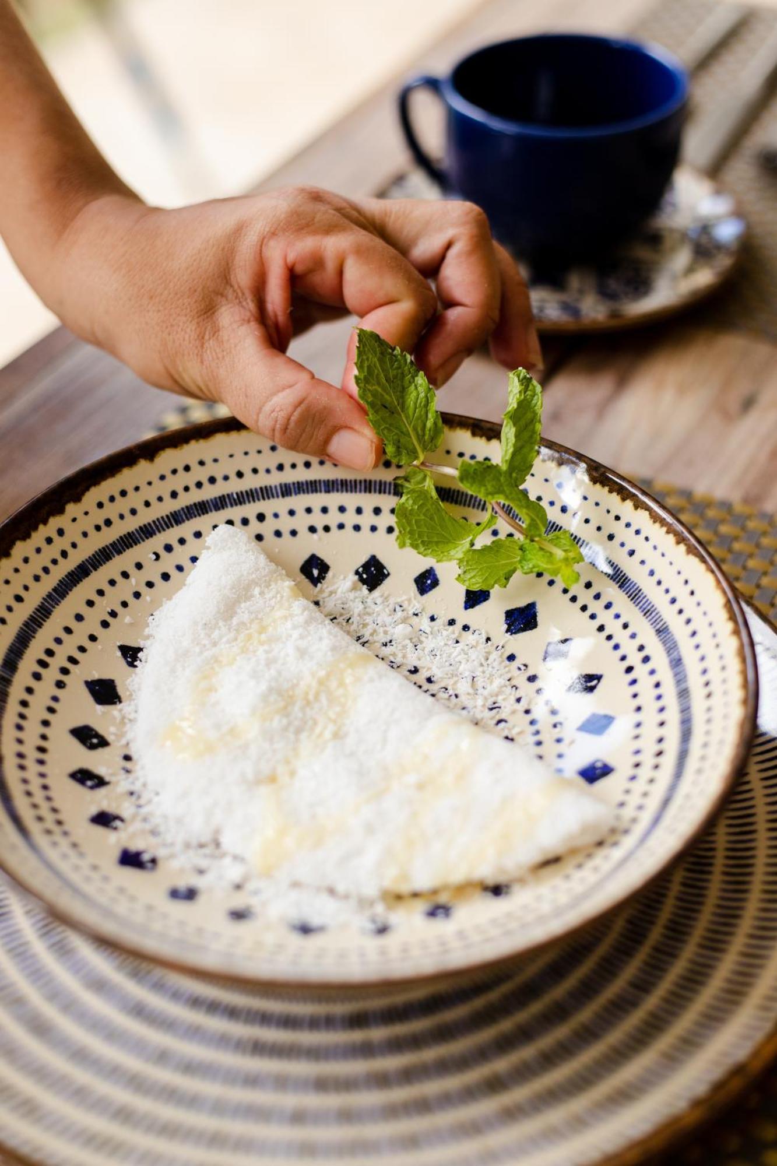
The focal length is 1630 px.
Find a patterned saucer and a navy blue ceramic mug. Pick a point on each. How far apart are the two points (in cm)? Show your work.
Patterned saucer: at (639, 263), depth ~ 66.0 cm
Navy blue ceramic mug: at (558, 139), depth ~ 60.2 cm
Offset across the image ~ 5.2 cm
Depth offset = 66.0 - 60.2 = 5.8 cm
Distance = sqrt(offset across the image**2 + depth offset**2) = sqrt(5.2**2 + 5.8**2) = 7.8 cm
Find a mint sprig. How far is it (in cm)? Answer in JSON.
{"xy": [482, 478], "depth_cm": 46.9}
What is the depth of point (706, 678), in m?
0.43
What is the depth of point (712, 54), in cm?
82.0
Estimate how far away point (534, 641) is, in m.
0.47
